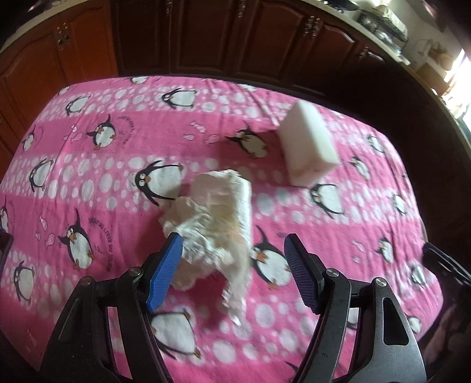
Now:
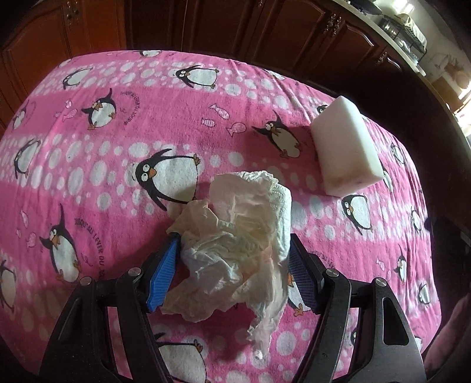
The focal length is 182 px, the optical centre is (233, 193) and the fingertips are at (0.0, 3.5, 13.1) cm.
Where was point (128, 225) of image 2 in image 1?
[130, 219]
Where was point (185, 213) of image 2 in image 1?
[173, 207]
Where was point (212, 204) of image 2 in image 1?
[191, 197]
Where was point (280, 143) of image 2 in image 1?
[249, 147]
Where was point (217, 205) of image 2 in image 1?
[197, 198]
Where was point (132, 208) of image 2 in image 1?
[133, 206]
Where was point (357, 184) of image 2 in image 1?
[315, 172]
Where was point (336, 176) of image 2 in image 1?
[297, 168]
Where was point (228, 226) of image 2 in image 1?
[204, 210]
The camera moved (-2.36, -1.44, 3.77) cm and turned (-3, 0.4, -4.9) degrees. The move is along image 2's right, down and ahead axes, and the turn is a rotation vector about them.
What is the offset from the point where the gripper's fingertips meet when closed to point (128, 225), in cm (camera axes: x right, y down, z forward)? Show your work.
Match in image 1: (130, 219)
Lens distortion: too large to triangulate
Depth by eye ≈ 11.2 cm
Right of the camera ≈ -7.4 cm
Down from the camera ≈ 2.3 cm
From the fingertips = (right, down, depth) - fingertips = (-7.4, 2.3, 11.2) - (0.0, 3.5, 13.1) = (-7.4, -1.2, -1.9) cm
Between the fingers? no
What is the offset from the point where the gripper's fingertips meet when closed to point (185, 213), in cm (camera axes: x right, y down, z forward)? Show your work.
Match in image 1: (173, 207)
Lens distortion: small
Corrected for the turn = (173, 207) rotated by (3, -0.4, 4.9) degrees = (171, 192)
Shift in y = 192 - 213 = -21 px
Pixels from centre = 192 - 193 = -1 px
Depth = (focal length × move down - pixels from centre × move ahead) / shift = (182 × (-1.44) - (-1) × 3.77) / (-21) = (-262.08 - (-3.77)) / (-21) = -258.31 / (-21) = 12.3 cm
Right of the camera = (x - centre x) × depth / focal length = (185 - 233) × 12.3 / 182 = -3.2 cm
Down from the camera = (y - centre y) × depth / focal length = (213 - 193) × 12.3 / 182 = 1.4 cm
From the fingertips = (right, down, depth) - fingertips = (-3.2, 1.4, 12.3) - (0.0, 3.5, 13.1) = (-3.2, -2.1, -0.8) cm
Between the fingers? no
